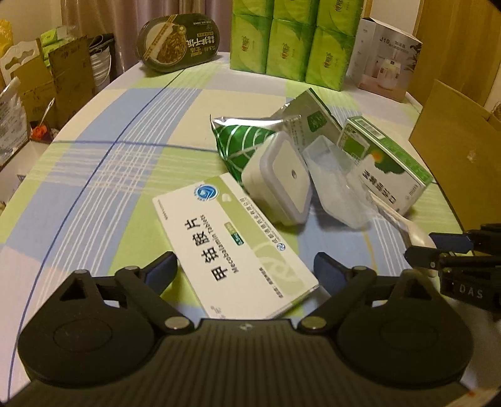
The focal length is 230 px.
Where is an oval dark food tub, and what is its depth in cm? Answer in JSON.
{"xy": [178, 42], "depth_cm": 39.6}
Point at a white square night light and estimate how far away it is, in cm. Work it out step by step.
Location: (279, 178)
Opposite edges: (257, 148), (306, 219)
Size in pixels = sqrt((306 - 257)^2 + (219 - 148)^2) = 86 px
True size ≈ 7.0 cm
Distance = focal length * true size / size in pixels = 230 * 7.0 / 86 = 18.7 cm
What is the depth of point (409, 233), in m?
0.192
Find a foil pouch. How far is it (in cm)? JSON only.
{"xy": [250, 138], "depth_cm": 20.6}
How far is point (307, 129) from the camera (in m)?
0.233
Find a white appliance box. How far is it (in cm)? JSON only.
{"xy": [385, 59], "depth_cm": 39.7}
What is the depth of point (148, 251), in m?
0.169
